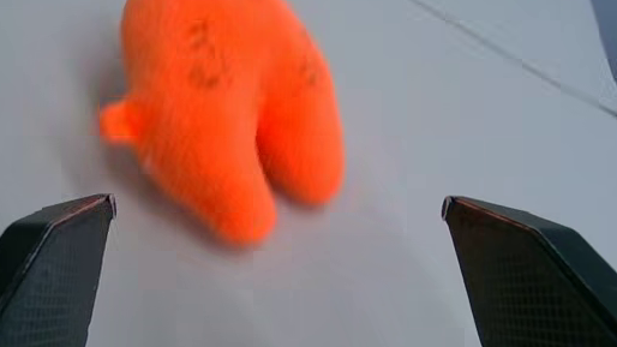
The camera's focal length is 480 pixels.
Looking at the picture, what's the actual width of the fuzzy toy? My estimate is 10.5 centimeters.
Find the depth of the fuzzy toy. About 15.5 centimeters.
